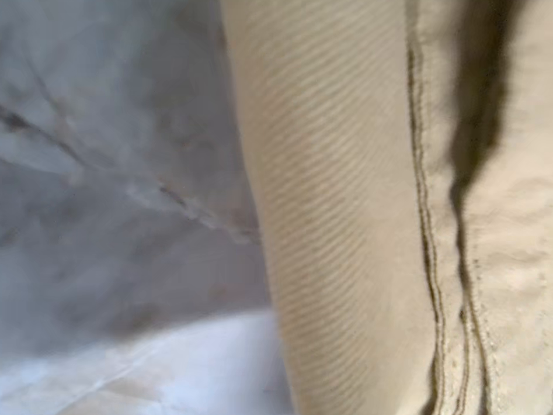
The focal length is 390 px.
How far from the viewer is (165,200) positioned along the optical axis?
0.107 meters

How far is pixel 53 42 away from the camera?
91 mm

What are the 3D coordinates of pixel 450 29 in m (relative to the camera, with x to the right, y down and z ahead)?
(0.036, -0.034, 0.076)

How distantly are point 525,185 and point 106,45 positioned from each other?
0.102m

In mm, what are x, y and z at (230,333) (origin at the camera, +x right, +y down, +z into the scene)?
(-13, 37, 125)

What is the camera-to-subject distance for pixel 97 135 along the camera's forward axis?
0.325ft

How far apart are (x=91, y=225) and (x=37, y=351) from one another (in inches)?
1.43

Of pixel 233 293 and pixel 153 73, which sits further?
pixel 233 293

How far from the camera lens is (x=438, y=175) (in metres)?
0.092

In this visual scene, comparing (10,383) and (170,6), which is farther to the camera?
(10,383)

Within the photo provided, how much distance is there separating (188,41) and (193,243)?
4.7 cm

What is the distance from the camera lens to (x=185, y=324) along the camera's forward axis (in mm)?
121

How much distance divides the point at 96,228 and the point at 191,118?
0.034 metres

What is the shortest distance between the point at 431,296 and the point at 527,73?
0.059 meters

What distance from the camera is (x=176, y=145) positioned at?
103 millimetres

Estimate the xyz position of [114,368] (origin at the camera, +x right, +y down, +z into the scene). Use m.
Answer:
(-0.044, 0.043, 0.121)

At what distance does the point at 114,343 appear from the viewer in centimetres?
11.8

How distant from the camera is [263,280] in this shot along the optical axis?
121 mm

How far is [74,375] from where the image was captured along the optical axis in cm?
11.9

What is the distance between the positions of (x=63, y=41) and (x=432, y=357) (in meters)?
0.121

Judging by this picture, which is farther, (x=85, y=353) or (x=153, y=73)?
(x=85, y=353)
